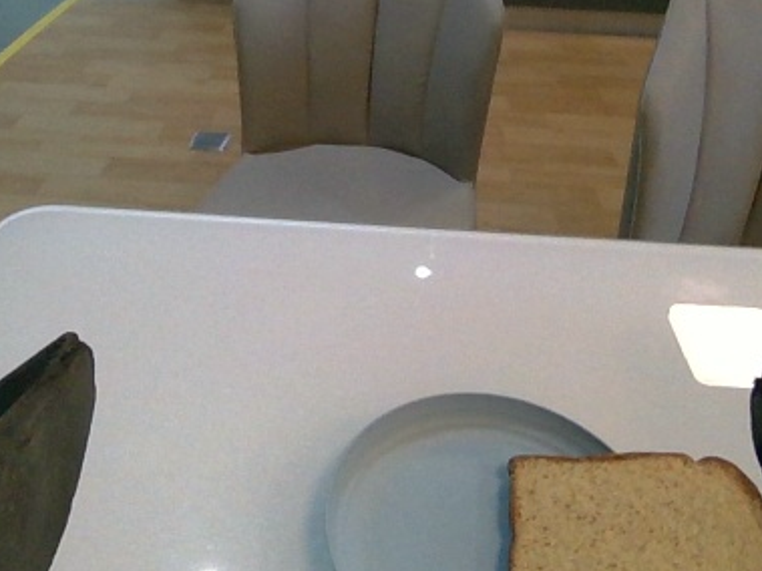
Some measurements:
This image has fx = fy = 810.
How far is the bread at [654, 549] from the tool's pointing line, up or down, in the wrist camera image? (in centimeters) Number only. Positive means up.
-32.2

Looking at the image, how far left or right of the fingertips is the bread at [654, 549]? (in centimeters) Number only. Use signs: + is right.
16.3

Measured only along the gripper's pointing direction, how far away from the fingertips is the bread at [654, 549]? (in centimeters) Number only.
21.0

